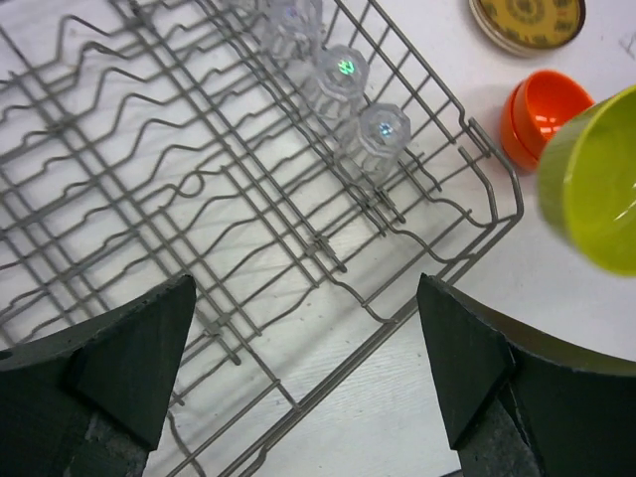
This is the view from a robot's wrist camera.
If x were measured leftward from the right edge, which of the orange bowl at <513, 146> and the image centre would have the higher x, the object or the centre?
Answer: The centre
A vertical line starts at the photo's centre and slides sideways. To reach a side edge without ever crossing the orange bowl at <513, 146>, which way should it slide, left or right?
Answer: Left
